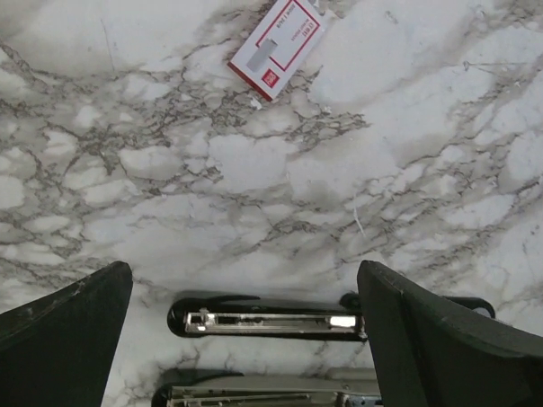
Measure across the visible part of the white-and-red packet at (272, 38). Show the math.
Actual size ≈ 3.8 cm
Opposite edges: (257, 26), (302, 61)
Size in pixels = sqrt((302 - 257)^2 + (61 - 26)^2) = 57 px
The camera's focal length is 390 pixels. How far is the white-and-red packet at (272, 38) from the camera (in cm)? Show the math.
Depth = focal length * actual size / size in pixels = 390 * 3.8 / 57 = 26.0 cm
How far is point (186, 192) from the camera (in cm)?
26.9
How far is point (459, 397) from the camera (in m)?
0.077
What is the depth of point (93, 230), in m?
0.255
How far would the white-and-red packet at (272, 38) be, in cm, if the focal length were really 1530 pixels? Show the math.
Depth = focal length * actual size / size in pixels = 1530 * 3.8 / 57 = 102.0 cm
